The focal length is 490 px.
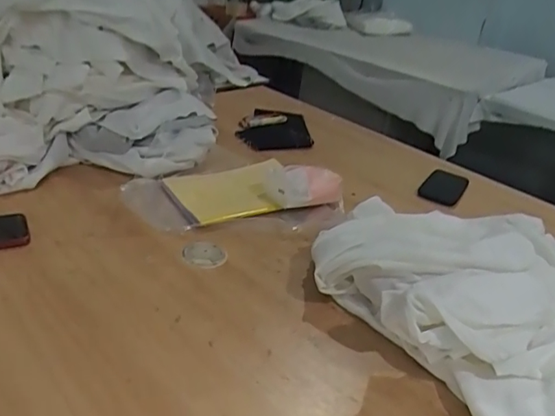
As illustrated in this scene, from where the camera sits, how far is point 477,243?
25.37 inches

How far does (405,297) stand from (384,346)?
0.404 ft

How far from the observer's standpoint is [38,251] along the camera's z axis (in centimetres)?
69.8

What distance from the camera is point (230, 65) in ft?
5.273

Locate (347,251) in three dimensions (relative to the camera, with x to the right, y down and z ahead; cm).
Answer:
(9.0, 5.5, 63.2)

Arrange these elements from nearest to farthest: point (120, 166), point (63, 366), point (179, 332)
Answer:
point (63, 366)
point (179, 332)
point (120, 166)

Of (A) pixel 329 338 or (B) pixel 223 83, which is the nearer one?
(A) pixel 329 338

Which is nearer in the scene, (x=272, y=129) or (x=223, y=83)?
(x=272, y=129)

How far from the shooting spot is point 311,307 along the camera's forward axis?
2.130ft

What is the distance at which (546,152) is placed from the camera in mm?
1754

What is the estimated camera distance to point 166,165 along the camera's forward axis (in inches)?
36.06

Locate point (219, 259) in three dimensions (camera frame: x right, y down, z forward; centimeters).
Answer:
(-8.4, 7.4, 71.2)

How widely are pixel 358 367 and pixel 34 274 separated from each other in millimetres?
432

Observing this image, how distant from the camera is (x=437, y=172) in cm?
103.6

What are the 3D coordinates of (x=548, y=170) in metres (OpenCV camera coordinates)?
(0.985, -0.136, 1.792)

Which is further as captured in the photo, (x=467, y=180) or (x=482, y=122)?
(x=482, y=122)

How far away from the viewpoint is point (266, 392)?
0.522 metres

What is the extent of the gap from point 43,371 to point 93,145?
49.4 centimetres

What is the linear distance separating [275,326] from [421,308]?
187 millimetres

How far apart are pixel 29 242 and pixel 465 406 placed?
60.6 cm

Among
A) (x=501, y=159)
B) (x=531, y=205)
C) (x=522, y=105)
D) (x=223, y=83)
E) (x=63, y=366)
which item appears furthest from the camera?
(x=501, y=159)

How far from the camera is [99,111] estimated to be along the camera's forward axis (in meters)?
0.948

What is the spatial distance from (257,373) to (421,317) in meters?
0.187
